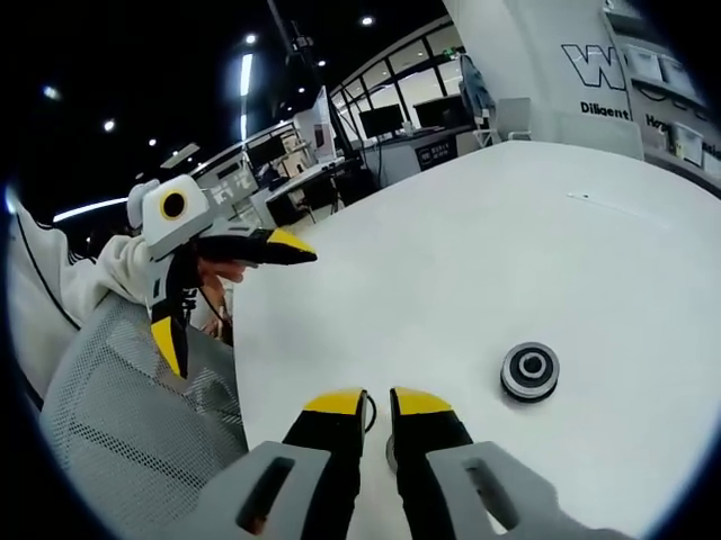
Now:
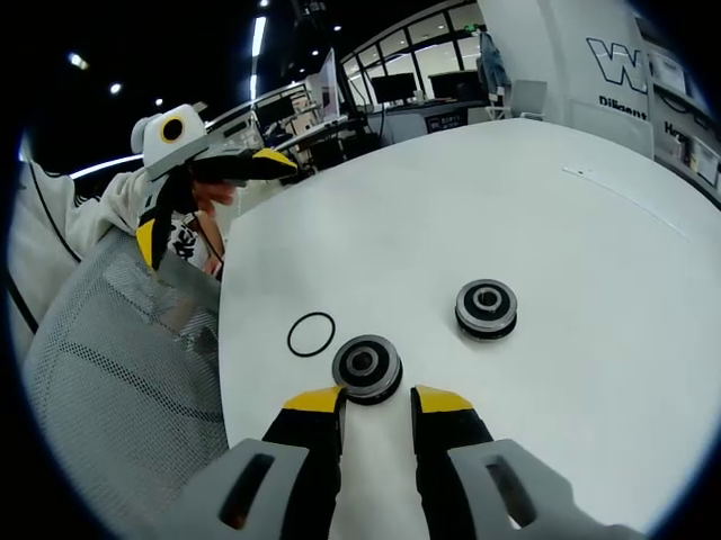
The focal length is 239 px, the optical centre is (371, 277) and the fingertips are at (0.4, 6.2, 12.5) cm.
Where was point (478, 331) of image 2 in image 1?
[523, 397]
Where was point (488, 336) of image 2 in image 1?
[532, 400]
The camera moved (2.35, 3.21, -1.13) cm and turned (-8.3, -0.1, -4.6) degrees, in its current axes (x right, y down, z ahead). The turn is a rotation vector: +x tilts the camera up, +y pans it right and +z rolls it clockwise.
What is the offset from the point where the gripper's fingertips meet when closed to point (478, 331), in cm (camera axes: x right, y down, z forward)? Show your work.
Match in image 1: (523, 397)
Lens distortion: too large to triangulate
Depth ≈ 13.3 cm
Right of the camera ≈ 6.5 cm
Down from the camera ≈ 3.3 cm
Offset = (right, down, depth) - fingertips = (6.5, 3.3, 13.3) - (0.4, 6.2, 12.5) = (6.1, -2.9, 0.8) cm
Between the fingers? no
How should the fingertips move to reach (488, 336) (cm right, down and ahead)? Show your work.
Match in image 1: (532, 400)
Lens distortion: too large to triangulate
Depth ≈ 13.2 cm
Right of the camera ≈ 7.2 cm
Down from the camera ≈ 3.7 cm
Offset = (right, down, depth) - fingertips = (7.2, 3.7, 13.2) - (0.4, 6.2, 12.5) = (6.8, -2.5, 0.7) cm
Between the fingers? no
